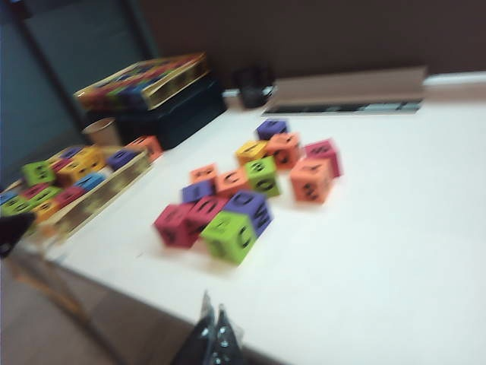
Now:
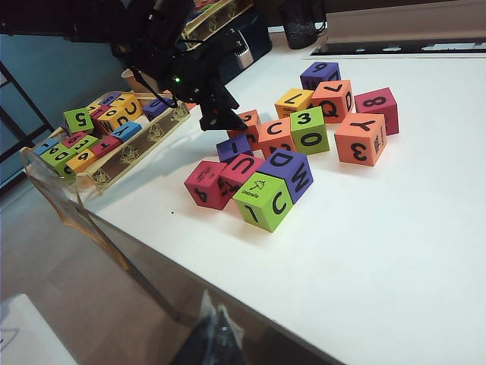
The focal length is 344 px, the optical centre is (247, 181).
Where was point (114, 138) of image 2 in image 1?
[77, 188]
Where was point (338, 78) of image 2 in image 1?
[288, 132]
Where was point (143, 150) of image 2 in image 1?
[106, 199]
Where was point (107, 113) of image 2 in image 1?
[69, 166]
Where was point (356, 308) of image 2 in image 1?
[317, 323]
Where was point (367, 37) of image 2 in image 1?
[310, 99]
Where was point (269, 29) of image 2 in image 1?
[223, 94]
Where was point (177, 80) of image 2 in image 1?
moved
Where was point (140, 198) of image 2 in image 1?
[105, 244]
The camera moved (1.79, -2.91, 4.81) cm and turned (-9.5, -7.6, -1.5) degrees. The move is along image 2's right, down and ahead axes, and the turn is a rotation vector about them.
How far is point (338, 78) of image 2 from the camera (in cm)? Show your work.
Match in image 1: (288, 132)
Lens distortion: small
Without the rotation = (288, 132) rotated by (9.5, 7.6, 1.5) degrees = (340, 71)
Disparity in y = 71 - 78 = -7 px, too small to triangulate
Depth ~ 63.0 cm
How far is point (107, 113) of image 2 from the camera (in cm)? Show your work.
Match in image 1: (69, 166)
Lens distortion: small
Without the rotation = (69, 166) rotated by (9.5, 7.6, 1.5) degrees = (122, 106)
Disparity in x = 122 - 107 = 15 px
Pixels from centre = 122 - 247 = -125 px
Depth = (focal length * move right - pixels from centre * move ahead) / disparity = (344 * 1.79 - (-125) * 4.81) / 15 = (615.76 - (-601.25)) / 15 = 1217.01 / 15 = 81.1 cm
